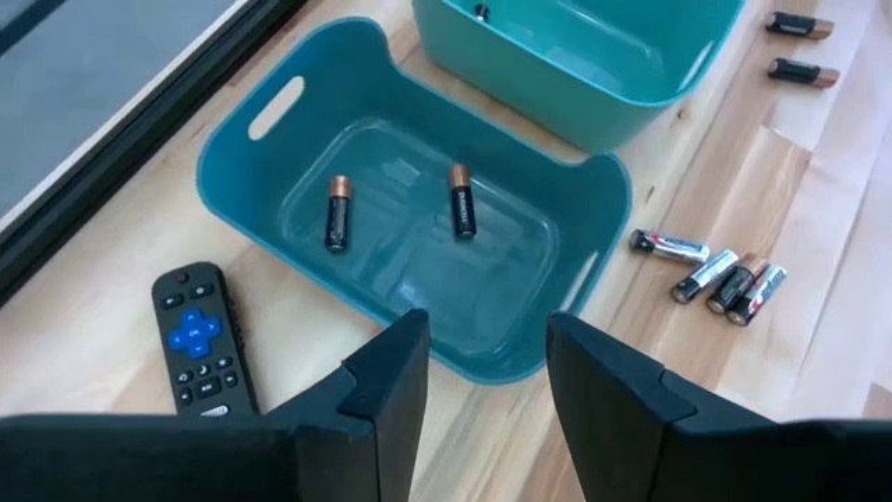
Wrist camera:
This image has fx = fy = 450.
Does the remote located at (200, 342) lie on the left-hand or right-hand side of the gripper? left
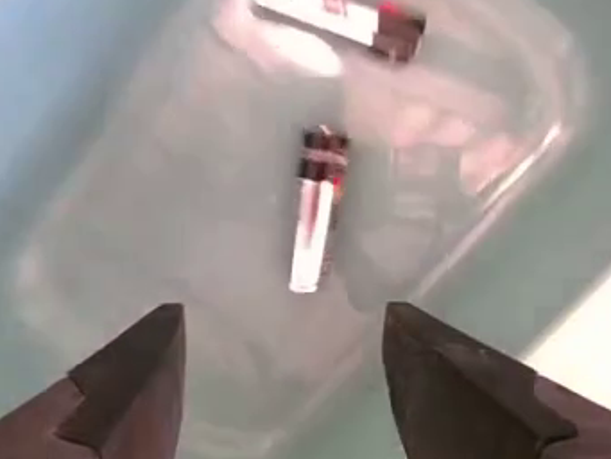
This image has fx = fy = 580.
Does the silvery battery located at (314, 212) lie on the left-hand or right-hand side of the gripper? right
